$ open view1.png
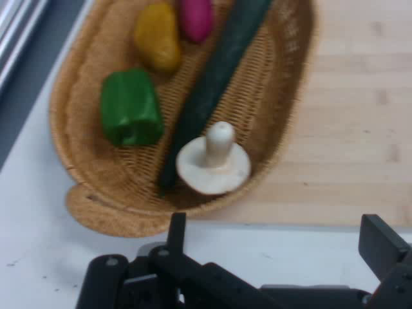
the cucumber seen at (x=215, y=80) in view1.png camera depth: 42.6 cm
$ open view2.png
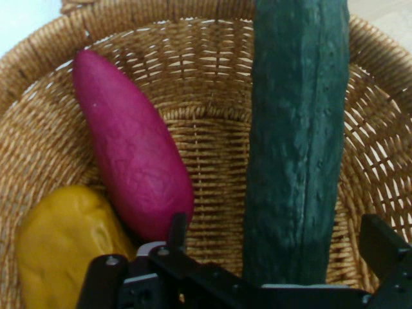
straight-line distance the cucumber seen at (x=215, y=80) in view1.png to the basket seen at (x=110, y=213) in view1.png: 18.1 cm
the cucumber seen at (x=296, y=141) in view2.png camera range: 15.4 cm
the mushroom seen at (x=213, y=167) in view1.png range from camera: 40.4 cm
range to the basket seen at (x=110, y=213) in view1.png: 39.9 cm
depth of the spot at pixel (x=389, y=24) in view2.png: 27.6 cm
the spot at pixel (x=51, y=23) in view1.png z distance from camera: 68.6 cm
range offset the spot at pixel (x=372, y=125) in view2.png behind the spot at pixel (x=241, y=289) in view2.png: 10.4 cm
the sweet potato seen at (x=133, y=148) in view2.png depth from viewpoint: 20.7 cm
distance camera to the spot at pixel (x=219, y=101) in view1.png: 43.7 cm
